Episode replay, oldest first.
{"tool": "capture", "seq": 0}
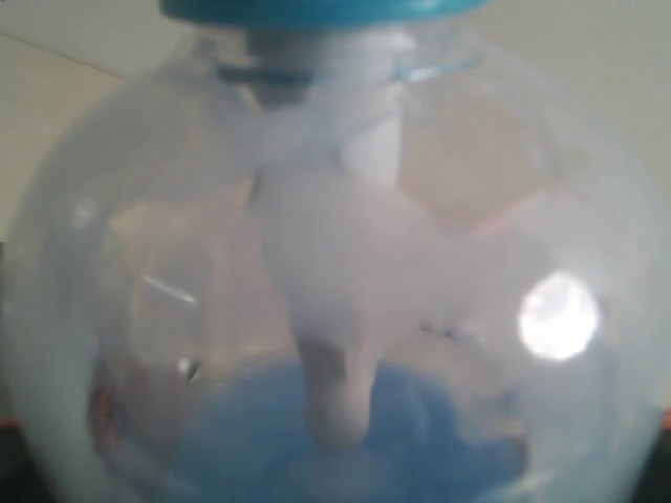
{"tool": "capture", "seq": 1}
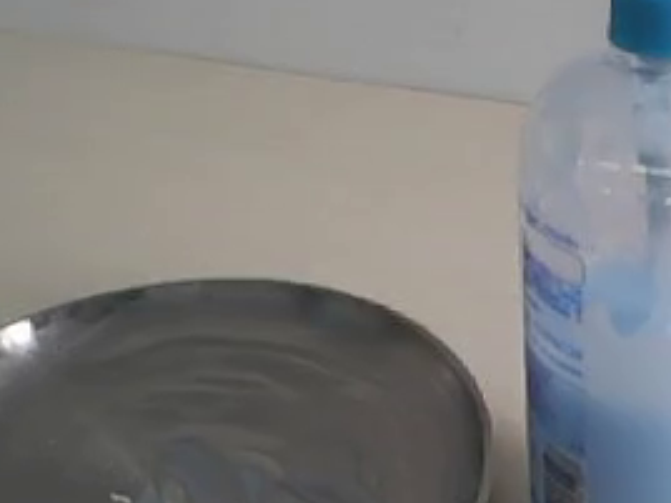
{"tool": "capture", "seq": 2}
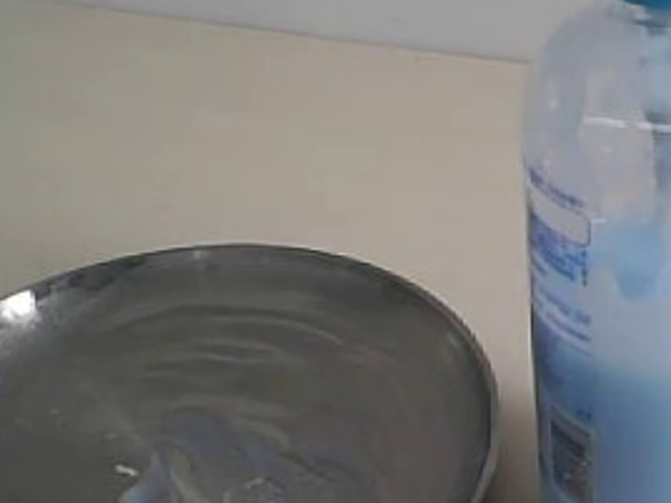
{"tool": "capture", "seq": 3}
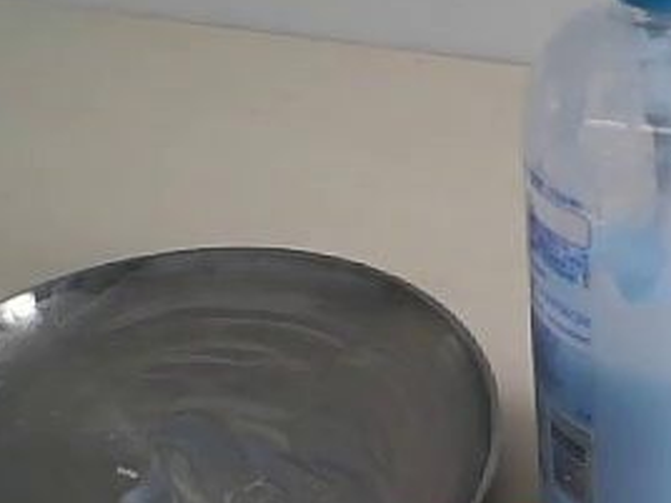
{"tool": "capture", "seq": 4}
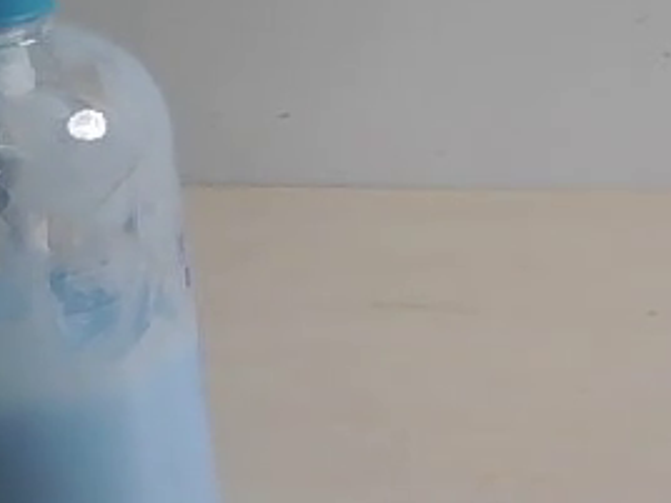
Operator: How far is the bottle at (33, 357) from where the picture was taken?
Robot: 33.5 centimeters
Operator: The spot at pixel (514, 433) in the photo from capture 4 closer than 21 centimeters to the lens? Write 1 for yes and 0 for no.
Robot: 0
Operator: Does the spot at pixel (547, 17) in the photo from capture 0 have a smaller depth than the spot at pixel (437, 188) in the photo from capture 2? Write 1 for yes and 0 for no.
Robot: 1
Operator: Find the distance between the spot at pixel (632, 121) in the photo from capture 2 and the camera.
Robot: 30.3 centimeters
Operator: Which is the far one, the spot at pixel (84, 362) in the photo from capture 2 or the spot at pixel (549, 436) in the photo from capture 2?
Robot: The spot at pixel (84, 362) in the photo from capture 2
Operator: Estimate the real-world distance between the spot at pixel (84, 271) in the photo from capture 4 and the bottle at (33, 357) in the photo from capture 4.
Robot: 2.6 centimeters
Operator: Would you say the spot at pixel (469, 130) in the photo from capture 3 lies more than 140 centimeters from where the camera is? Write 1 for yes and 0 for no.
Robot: 0
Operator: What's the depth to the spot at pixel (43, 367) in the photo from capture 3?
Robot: 54.3 centimeters
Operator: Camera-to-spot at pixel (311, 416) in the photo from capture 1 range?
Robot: 51.0 centimeters
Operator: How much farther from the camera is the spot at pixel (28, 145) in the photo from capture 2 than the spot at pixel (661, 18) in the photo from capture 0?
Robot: 40.2 centimeters
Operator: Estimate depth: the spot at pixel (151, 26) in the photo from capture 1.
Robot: 88.8 centimeters
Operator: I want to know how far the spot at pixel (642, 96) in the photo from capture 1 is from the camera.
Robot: 31.0 centimeters
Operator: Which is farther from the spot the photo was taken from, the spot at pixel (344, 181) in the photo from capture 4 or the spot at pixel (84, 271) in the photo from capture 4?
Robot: The spot at pixel (344, 181) in the photo from capture 4
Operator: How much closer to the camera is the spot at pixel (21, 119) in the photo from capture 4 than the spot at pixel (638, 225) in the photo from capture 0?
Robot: 23.4 centimeters
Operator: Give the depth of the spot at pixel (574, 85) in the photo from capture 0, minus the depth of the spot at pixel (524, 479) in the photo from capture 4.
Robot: -8.8 centimeters
